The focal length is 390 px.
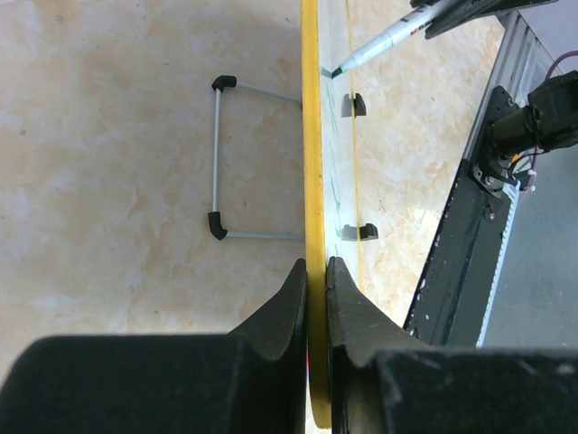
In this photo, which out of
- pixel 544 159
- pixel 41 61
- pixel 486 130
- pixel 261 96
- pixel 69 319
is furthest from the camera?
pixel 544 159

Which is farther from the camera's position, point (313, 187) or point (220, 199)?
point (220, 199)

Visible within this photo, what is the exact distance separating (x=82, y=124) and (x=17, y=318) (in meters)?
0.151

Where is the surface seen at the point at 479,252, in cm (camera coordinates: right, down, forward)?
(26.6, 5.0, 52.5)

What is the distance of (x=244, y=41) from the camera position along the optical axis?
407 mm

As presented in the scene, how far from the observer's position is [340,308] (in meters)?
0.096

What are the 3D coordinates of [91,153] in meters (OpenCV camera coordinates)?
(-0.156, -0.050, 0.321)

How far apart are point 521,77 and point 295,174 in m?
0.538

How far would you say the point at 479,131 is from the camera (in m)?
0.579

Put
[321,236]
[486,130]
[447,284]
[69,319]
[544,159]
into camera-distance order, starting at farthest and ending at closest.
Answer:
1. [544,159]
2. [486,130]
3. [447,284]
4. [69,319]
5. [321,236]

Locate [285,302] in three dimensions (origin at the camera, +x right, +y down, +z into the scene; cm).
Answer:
(-0.1, 2.3, 10.8)

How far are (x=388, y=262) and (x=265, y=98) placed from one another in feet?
0.749

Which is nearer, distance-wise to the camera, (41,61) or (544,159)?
(41,61)

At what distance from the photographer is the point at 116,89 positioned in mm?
339

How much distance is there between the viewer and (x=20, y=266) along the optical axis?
286 millimetres

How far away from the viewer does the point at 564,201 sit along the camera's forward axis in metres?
0.667

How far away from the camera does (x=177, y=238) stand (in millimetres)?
340

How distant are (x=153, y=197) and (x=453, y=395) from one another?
1.080ft

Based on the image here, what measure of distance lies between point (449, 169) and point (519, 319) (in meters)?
0.244

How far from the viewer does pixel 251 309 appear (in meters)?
0.359

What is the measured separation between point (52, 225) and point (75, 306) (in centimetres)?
6.2

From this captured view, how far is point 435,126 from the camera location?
1.754ft

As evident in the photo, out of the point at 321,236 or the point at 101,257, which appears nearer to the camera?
the point at 321,236
